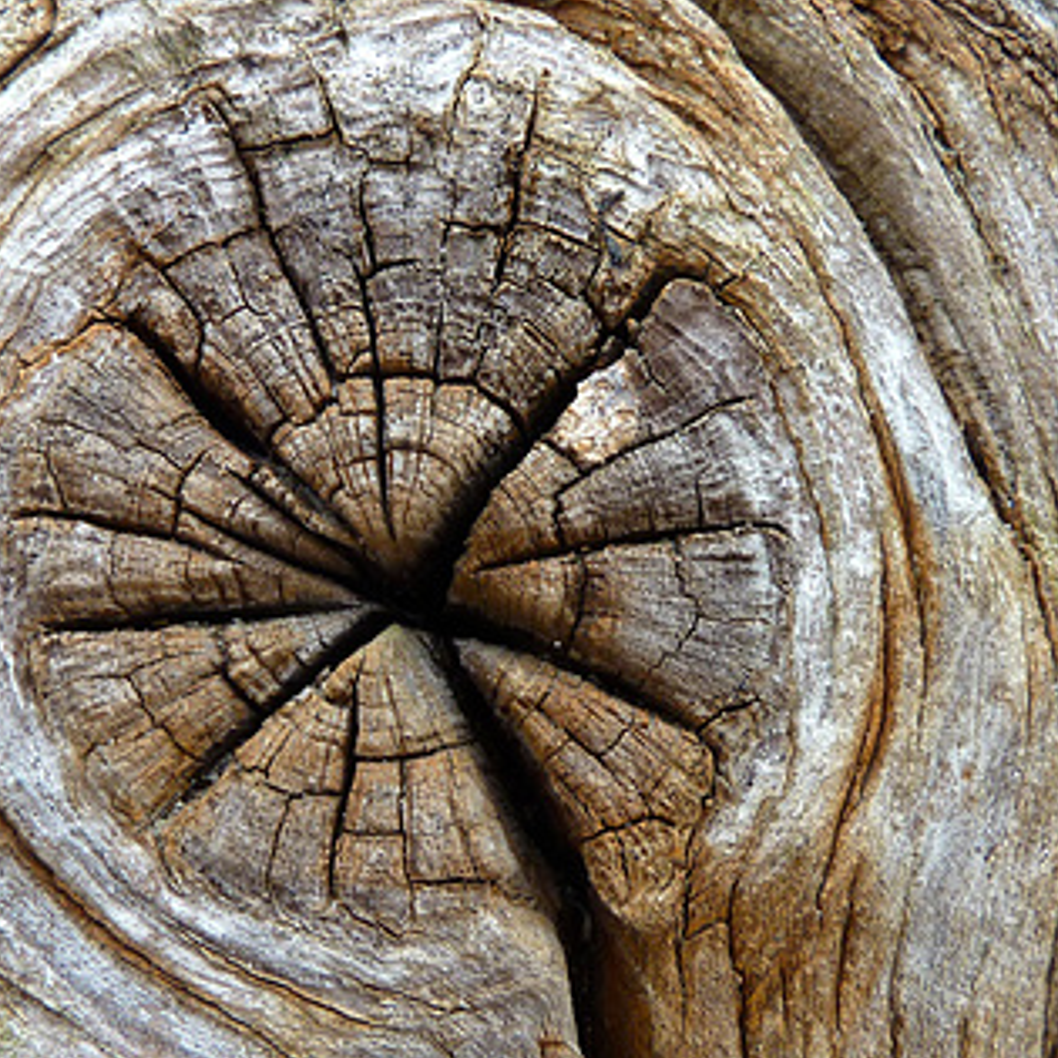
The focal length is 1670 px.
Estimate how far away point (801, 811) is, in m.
0.163
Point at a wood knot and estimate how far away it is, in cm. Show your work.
Pixel: (381, 515)
Edges: (233, 78), (508, 898)
Span in pixels = √((508 - 233)² + (898 - 78)²) = 865 px
Physical span ≈ 8.3 cm
Depth = focal length · physical span / span in pixels = 1670 · 8.3 / 865 = 16.0 cm
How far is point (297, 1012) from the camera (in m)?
0.159
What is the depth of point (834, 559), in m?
0.162
